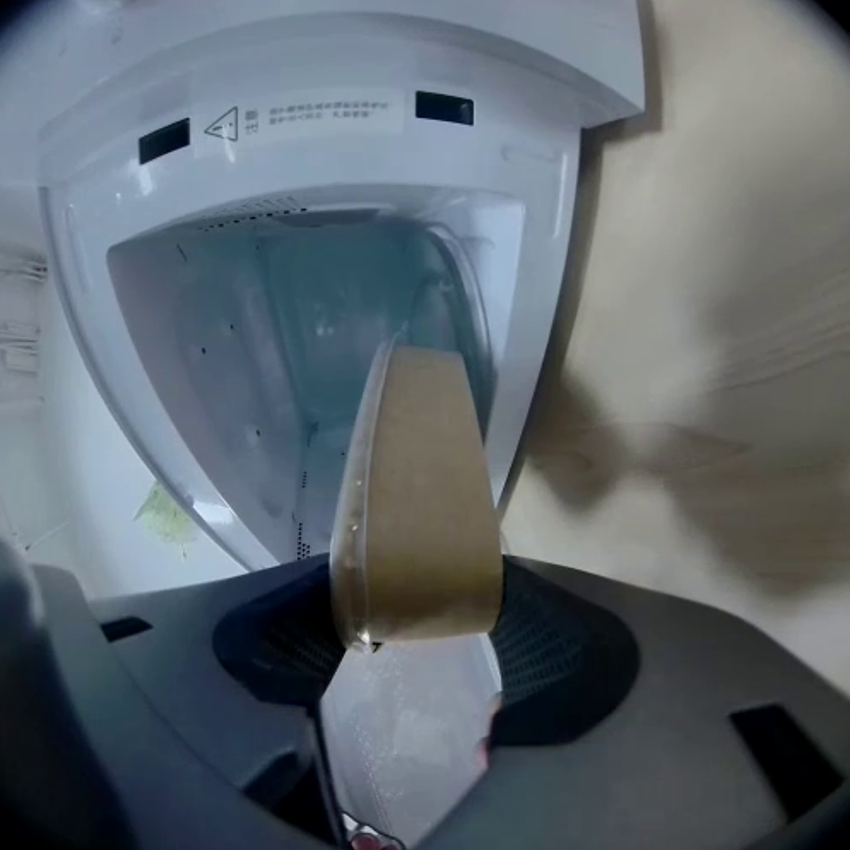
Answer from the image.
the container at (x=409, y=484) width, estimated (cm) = 5
